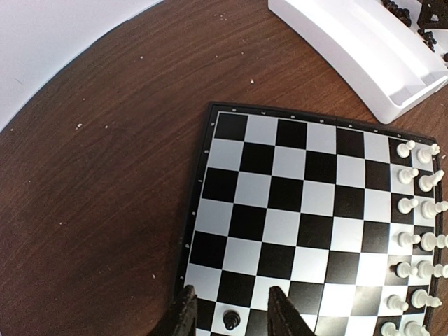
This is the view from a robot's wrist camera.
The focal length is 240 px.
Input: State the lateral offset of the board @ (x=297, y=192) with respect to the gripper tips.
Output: 6.1cm right.
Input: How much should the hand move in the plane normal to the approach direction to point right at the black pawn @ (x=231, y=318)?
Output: 0.1cm left / 10.7cm down.
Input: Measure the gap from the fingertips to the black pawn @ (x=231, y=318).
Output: 11.9cm.
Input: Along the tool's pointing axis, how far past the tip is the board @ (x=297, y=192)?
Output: 12.7cm.
